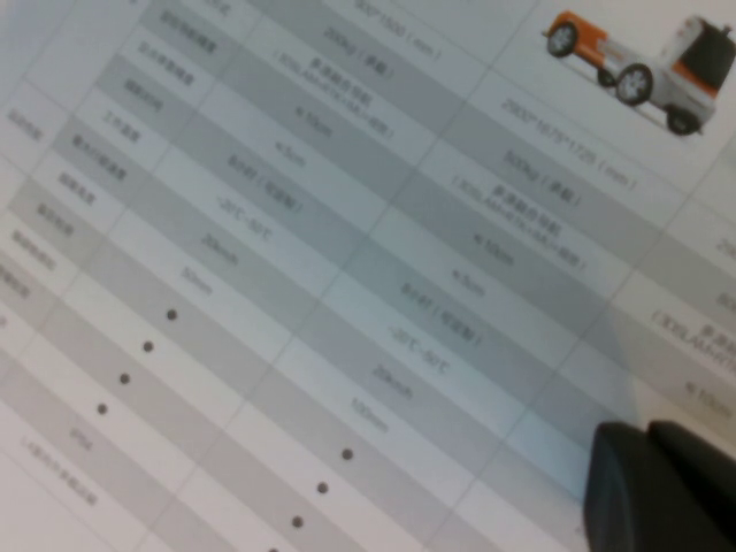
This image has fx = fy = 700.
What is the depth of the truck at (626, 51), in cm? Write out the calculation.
Physical size ≈ 3.3 cm
Endpoints: (551, 24), (721, 87)
Size in pixels = √((721 - 551)² + (87 - 24)²) = 181 px
Depth = focal length × physical size / size in pixels = 700 × 3.3 / 181 = 12.8 cm
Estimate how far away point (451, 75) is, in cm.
13.4
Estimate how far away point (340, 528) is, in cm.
13.1
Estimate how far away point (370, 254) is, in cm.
13.3
